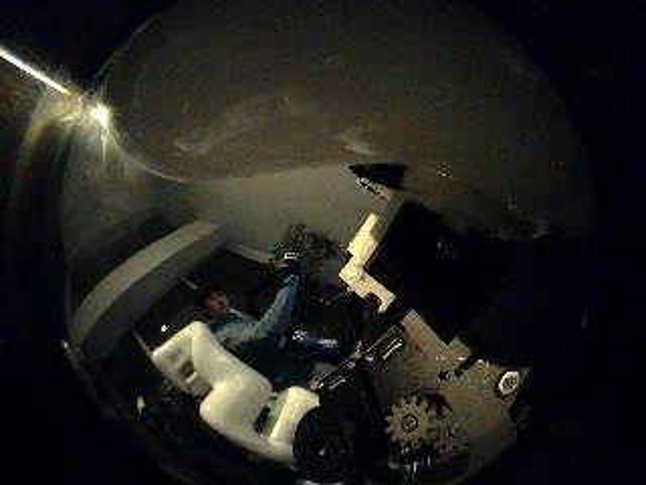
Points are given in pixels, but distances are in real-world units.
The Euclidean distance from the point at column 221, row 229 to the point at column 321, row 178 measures 2.11 meters.
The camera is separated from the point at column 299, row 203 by 1.76 meters.
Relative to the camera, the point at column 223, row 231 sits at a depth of 2.45 meters.
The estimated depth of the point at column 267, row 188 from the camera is 1.74 meters.
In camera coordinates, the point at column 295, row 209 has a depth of 1.82 meters.
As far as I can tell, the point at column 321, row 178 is 1.53 meters from the camera.
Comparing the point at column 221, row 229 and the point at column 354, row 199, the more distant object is the point at column 221, row 229.
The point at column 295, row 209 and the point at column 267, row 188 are 0.43 meters apart.
